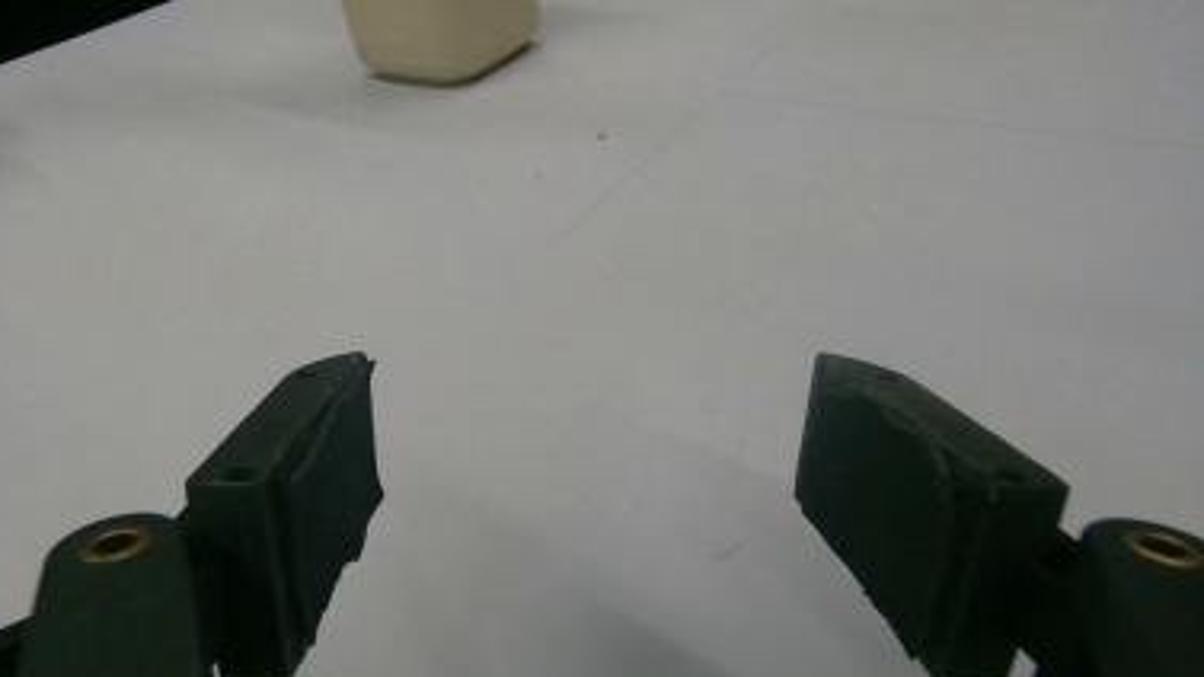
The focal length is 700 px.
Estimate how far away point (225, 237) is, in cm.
26.0
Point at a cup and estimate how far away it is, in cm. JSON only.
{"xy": [439, 36], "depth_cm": 32.1}
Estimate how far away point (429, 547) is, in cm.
14.8
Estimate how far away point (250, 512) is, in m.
0.067
